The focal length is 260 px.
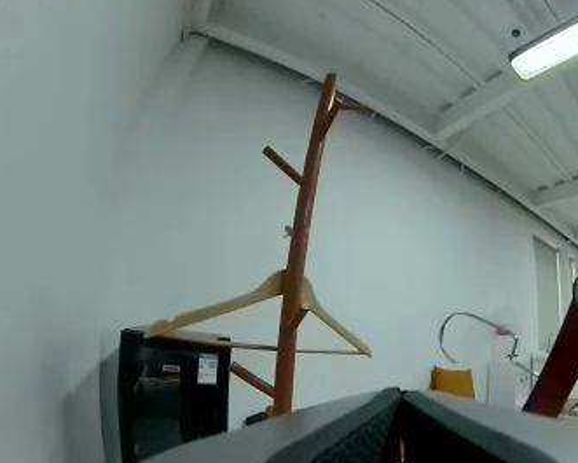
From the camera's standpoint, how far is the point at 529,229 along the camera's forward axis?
233.1 cm

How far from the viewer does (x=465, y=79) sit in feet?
4.892

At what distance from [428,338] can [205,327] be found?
1441 mm

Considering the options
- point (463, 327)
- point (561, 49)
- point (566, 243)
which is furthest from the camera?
point (566, 243)

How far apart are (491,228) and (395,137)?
1.356 metres

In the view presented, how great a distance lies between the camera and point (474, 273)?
1.859 meters

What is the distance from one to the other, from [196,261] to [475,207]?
2342 millimetres

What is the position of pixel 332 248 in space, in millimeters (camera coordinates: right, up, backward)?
(255, -103, -1581)

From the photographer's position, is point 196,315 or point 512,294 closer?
point 196,315

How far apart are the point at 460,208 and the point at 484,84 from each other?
107.2cm

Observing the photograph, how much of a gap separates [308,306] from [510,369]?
7.363 feet

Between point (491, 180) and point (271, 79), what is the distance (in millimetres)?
2221

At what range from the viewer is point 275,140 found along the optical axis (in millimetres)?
1668

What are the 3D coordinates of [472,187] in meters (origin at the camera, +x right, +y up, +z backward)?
(1.722, 0.480, -2.127)

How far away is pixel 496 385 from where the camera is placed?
1.503 meters

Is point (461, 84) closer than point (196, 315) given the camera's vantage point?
No

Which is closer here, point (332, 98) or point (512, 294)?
point (332, 98)

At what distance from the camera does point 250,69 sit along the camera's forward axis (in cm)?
175.0

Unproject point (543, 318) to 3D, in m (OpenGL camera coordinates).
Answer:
(3.027, -1.055, -2.083)

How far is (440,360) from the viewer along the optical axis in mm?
1559

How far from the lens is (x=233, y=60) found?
68.12 inches

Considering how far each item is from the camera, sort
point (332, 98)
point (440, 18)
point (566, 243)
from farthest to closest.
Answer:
point (566, 243) → point (440, 18) → point (332, 98)

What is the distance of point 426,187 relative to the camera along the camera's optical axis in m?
1.931
